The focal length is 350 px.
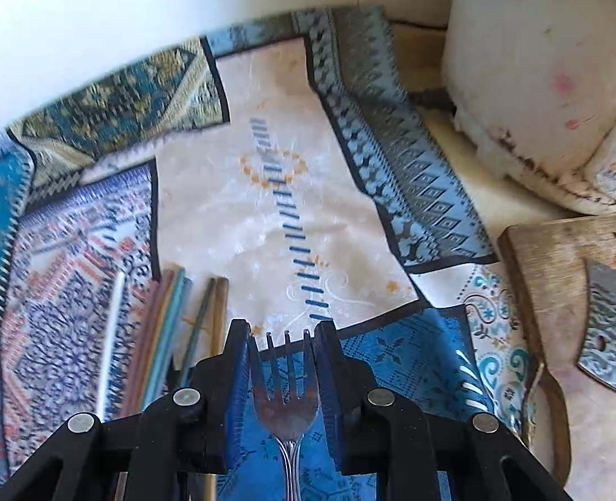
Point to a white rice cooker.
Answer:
(567, 61)

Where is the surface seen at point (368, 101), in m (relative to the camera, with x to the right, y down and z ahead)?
(0.057, -0.134, 0.290)

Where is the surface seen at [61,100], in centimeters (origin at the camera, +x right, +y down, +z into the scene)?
(-24.9, -15.5, 26.2)

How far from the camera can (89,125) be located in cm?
29.9

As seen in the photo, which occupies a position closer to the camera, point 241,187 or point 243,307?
point 243,307

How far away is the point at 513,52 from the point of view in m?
0.171

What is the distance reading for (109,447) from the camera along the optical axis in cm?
5.8

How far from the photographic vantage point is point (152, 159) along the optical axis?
284 millimetres

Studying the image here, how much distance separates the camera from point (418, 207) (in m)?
0.253

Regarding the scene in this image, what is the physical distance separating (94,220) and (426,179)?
283 mm

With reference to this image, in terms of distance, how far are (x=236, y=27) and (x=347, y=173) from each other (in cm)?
17.7

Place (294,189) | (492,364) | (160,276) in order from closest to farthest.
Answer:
(492,364) → (160,276) → (294,189)

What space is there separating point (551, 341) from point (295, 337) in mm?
171

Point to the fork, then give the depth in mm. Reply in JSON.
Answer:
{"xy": [285, 408], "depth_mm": 106}

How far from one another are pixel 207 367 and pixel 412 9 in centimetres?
36.9

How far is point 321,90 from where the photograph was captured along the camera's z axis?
11.86 inches

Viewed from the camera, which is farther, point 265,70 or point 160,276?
point 265,70

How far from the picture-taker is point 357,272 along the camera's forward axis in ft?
0.739

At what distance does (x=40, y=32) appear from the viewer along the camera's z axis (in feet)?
0.656
